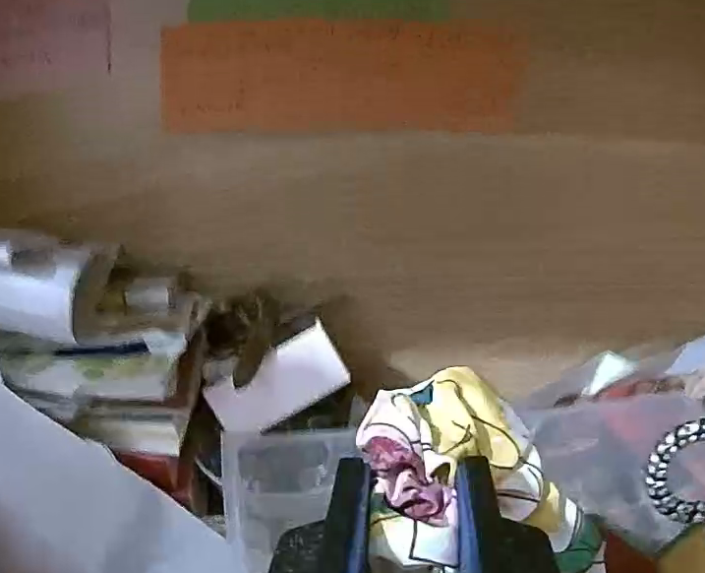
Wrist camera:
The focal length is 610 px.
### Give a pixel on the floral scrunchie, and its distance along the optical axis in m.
(454, 437), 0.126 metres

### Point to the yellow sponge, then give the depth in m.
No yellow sponge in view

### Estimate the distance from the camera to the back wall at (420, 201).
~0.357 metres

